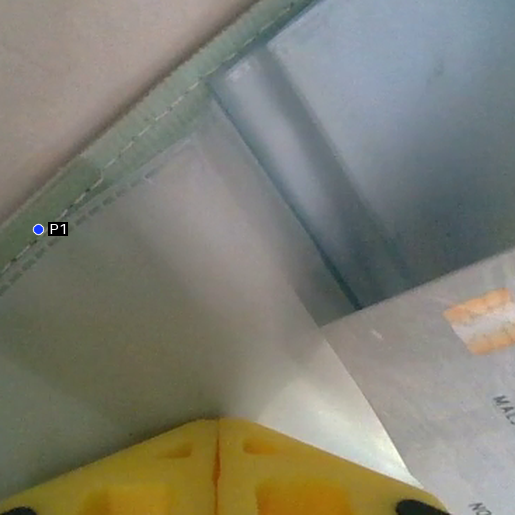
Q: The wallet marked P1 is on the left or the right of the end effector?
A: I'm going with left.
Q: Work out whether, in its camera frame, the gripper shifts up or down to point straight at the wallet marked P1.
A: I'd say up.
